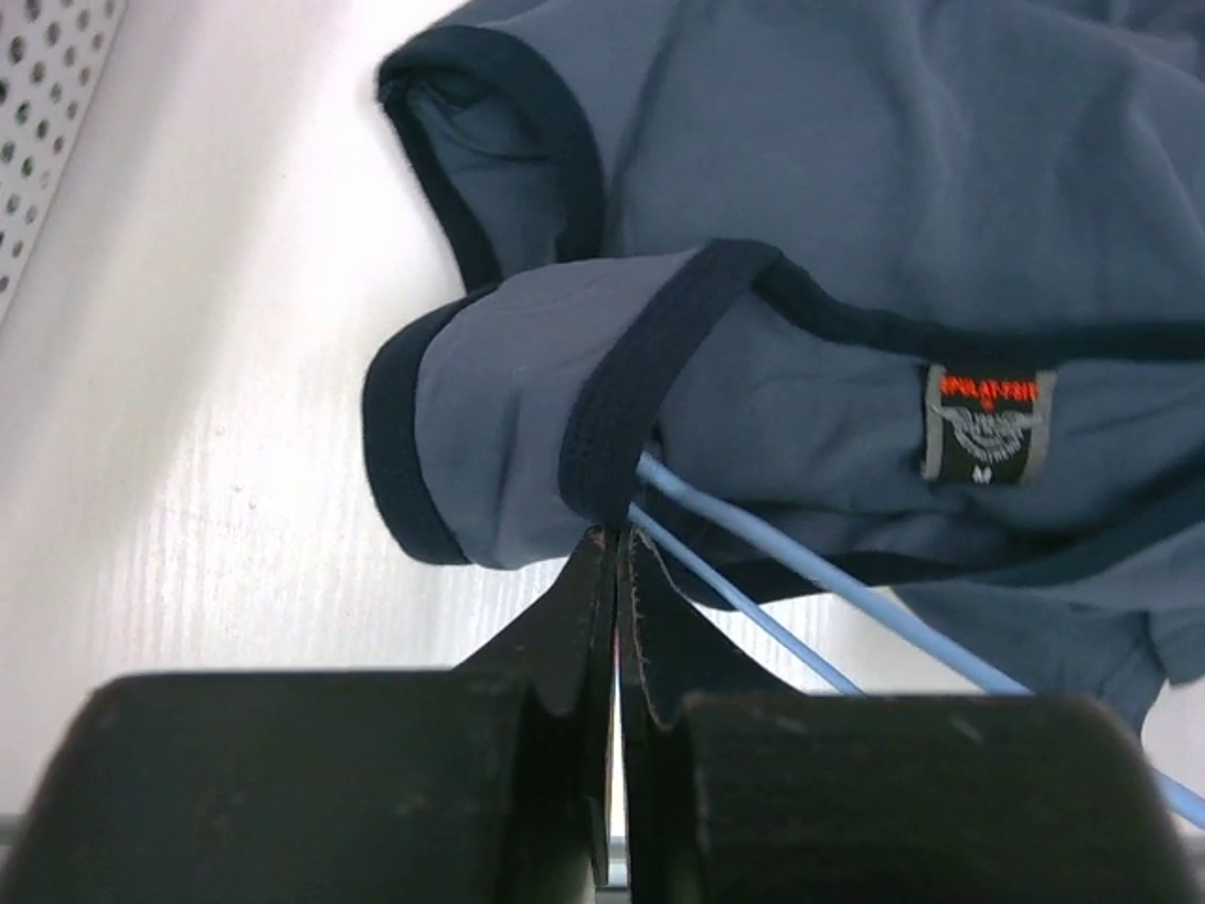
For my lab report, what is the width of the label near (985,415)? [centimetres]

Measured across, the label near (985,415) comes to 3.9 centimetres.

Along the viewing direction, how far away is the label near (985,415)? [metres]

The camera sees the label near (985,415) at a depth of 0.240 metres.

